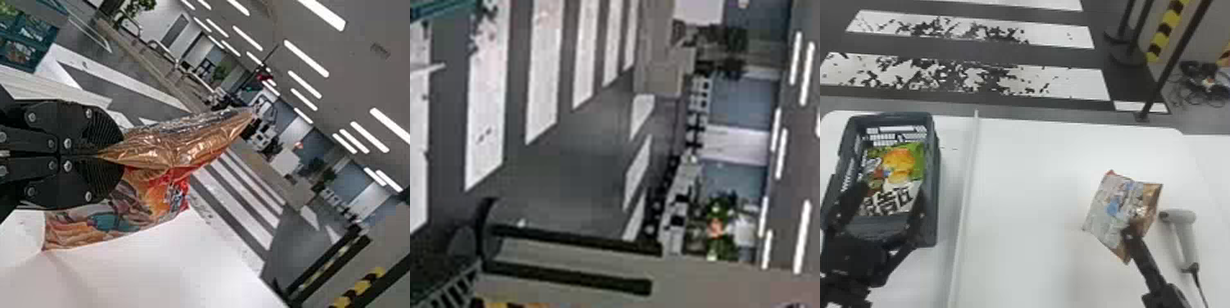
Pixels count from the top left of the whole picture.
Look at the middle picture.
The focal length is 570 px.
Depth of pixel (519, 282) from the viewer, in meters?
Roughly 2.831 m from the viewpoint.

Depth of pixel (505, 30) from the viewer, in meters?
Roughly 2.846 m from the viewpoint.

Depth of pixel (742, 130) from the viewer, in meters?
Roughly 14.611 m from the viewpoint.

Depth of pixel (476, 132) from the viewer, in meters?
Roughly 2.750 m from the viewpoint.

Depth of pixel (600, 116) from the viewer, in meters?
Roughly 5.247 m from the viewpoint.

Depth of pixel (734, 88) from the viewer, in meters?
Roughly 14.484 m from the viewpoint.

